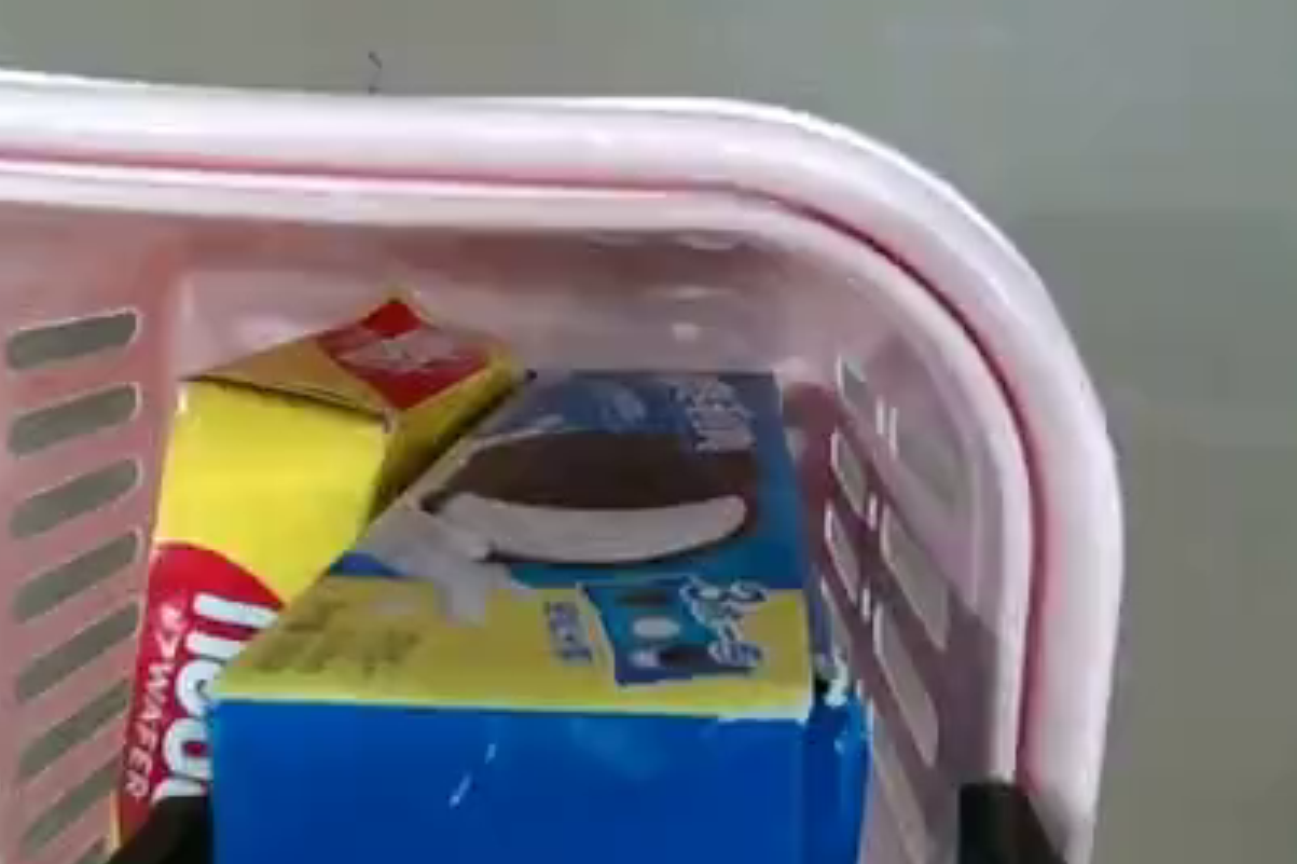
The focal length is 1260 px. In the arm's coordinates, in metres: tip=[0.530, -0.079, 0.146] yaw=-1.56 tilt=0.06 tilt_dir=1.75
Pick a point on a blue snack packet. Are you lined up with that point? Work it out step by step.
Blue snack packet: pixel (551, 846)
Where the gripper would land: (601, 800)
Error right in the image: about -0.001 m
Error up in the image: about 0.012 m, ignoring height (the point only appears below the landing spot because of the viewpoint)
Image right, in the arm's axes = (cos(yaw), sin(yaw)) = (cos(-1.56), sin(-1.56)) = (0.011, -1.000)
Image up, in the arm's axes = (-sin(yaw), cos(yaw)) = (1.000, 0.011)
Move = error right * image right + error up * image up = -0.001 * (0.011, -1.000) + 0.012 * (1.000, 0.011) = (0.012, 0.001) m
New position = tip + move = (0.530, -0.079) + (0.012, 0.001) = (0.542, -0.078) m
Distance to move = sqrt(0.012^2 + 0.001^2) = 0.012 m
Lined up (within 0.02 m)? 0.012 < 0.02, so yes
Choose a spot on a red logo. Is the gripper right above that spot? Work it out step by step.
Red logo: pixel (189, 626)
Where the gripper would land: (601, 800)
Error right in the image: about -0.075 m
Error up in the image: about 0.005 m
Image right, in the arm's axes = (cos(yaw), sin(yaw)) = (cos(-1.56), sin(-1.56)) = (0.011, -1.000)
Image up, in the arm's axes = (-sin(yaw), cos(yaw)) = (1.000, 0.011)
Move = error right * image right + error up * image up = -0.075 * (0.011, -1.000) + 0.005 * (1.000, 0.011) = (0.004, 0.075) m
New position = tip + move = (0.530, -0.079) + (0.004, 0.075) = (0.534, -0.004) m
Distance to move = sqrt(0.004^2 + 0.075^2) = 0.075 m
Lined up (within 0.02 m)? 0.075 >= 0.02, so no
